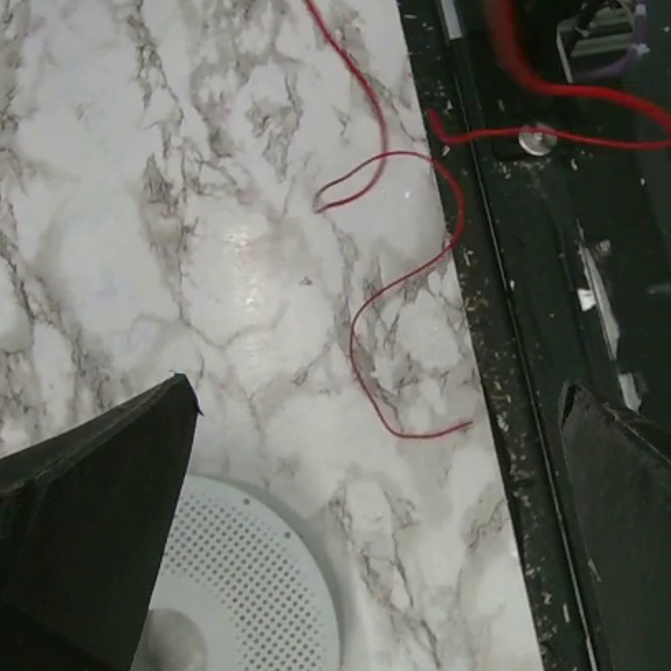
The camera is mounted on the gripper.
What lateral offset do the fingertips have to make up to be aligned with the spool at pixel (242,625)?
Options: left: 8.2 cm | right: 8.2 cm
=> left: 8.2 cm
How far must the jaws travel forward to reach the level of the spool at pixel (242,625) (cm)?
=> 1.6 cm
